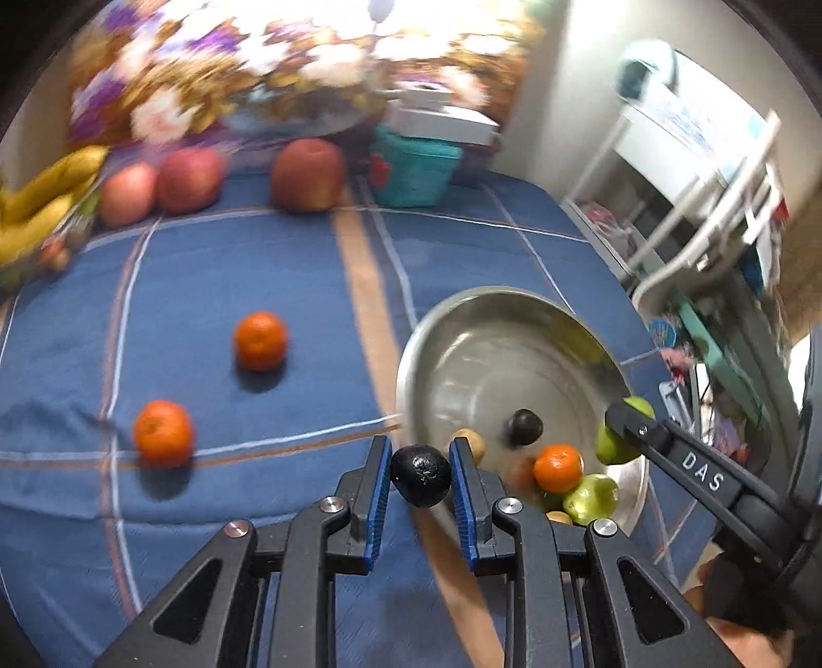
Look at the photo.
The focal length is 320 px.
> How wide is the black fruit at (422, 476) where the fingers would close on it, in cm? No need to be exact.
2 centimeters.
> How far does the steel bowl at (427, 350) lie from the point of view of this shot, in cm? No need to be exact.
21 centimeters.
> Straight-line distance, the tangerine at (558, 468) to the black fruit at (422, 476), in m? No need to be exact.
0.13 meters.
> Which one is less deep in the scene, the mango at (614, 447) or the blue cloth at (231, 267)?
The mango.
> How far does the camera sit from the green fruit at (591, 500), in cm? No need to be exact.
18 centimeters.
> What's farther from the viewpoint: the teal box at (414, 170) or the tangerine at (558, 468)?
The teal box.
